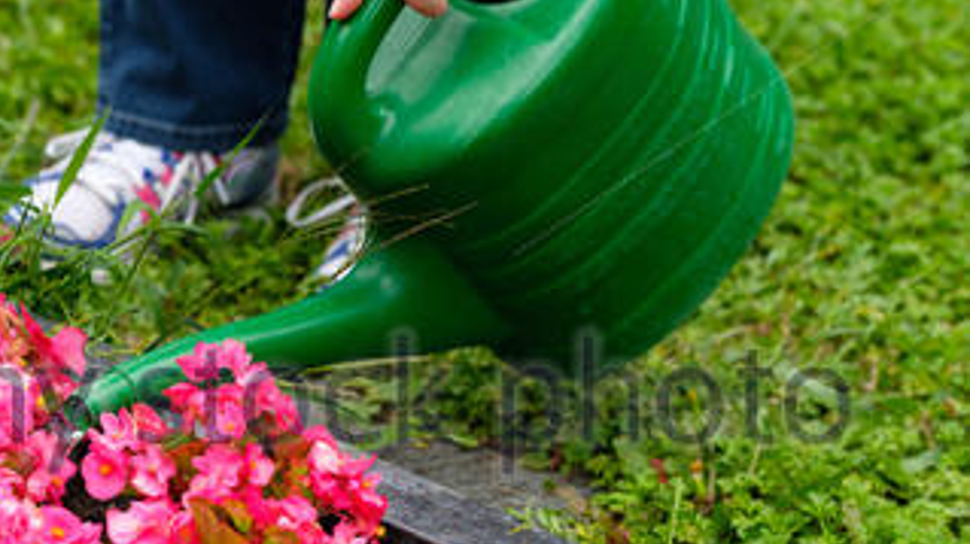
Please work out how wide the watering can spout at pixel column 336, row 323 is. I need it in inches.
Approximately 2.0 in.

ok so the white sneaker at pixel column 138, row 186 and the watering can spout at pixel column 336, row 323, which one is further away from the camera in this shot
The white sneaker.

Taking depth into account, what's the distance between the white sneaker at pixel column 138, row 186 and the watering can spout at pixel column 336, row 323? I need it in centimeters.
Approximately 46.2 cm.

